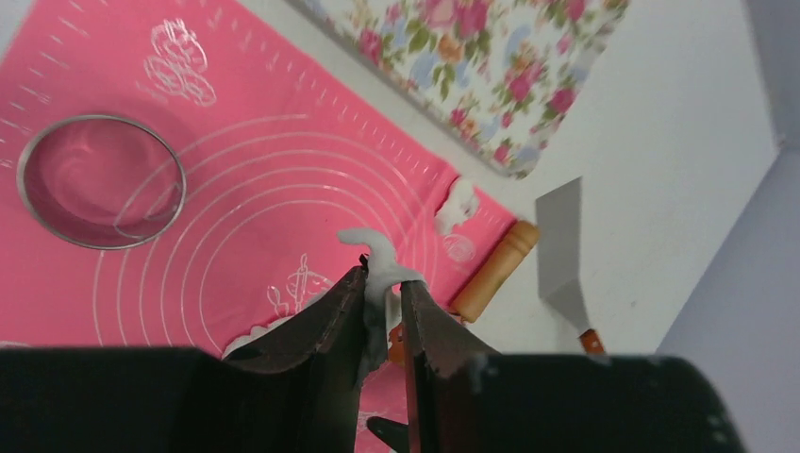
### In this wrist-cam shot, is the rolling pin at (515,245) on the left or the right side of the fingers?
right

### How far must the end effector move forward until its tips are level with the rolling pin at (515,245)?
about 16.2 cm

